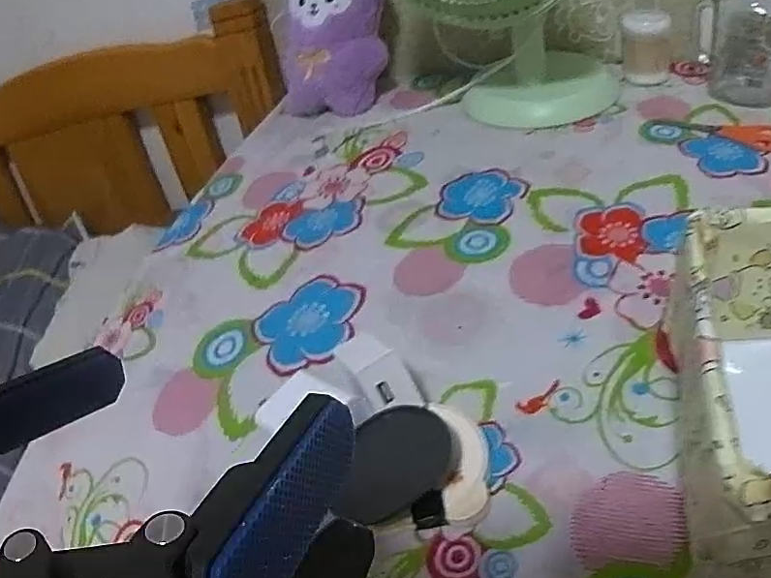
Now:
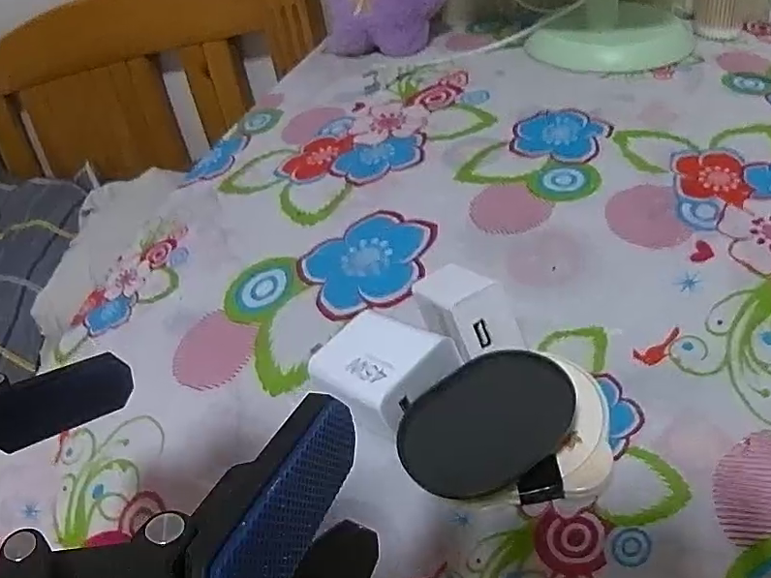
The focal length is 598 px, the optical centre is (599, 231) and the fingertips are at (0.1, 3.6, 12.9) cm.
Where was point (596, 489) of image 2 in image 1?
[474, 518]
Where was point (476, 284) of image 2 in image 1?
[377, 352]
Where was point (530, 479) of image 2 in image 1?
[419, 509]
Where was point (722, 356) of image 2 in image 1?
[593, 406]
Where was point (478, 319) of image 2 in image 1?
[381, 380]
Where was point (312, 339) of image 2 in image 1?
[262, 392]
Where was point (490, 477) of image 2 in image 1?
[386, 507]
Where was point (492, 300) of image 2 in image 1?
[393, 364]
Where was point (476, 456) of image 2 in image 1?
[377, 489]
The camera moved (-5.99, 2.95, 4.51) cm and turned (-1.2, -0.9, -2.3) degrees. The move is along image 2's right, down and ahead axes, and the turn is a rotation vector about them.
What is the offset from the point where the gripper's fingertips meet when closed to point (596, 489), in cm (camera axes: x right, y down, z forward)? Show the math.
Match in image 1: (474, 518)
Lens distortion: too large to triangulate
Depth by eye ~ 21.6 cm
Right of the camera ~ -0.1 cm
Down from the camera ~ 10.0 cm
From the fingertips = (right, down, depth) - fingertips = (-0.1, 10.0, 21.6) - (0.1, 3.6, 12.9) = (-0.2, 6.4, 8.7) cm
If I closed now, would that point be between the fingertips? no
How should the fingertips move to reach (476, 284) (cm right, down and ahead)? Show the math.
Match in image 1: (377, 352)
Lens distortion: too large to triangulate
Depth by eye ~ 24.7 cm
Right of the camera = (x - centre x) * depth / focal length = (476 - 599) * 24.7 / 598 = -5.1 cm
Down from the camera = (y - centre y) * depth / focal length = (284 - 231) * 24.7 / 598 = 2.2 cm
From the fingertips = (right, down, depth) - fingertips = (-5.1, 2.2, 24.7) - (0.1, 3.6, 12.9) = (-5.2, -1.4, 11.8) cm
If I closed now, would that point be between the fingertips? no
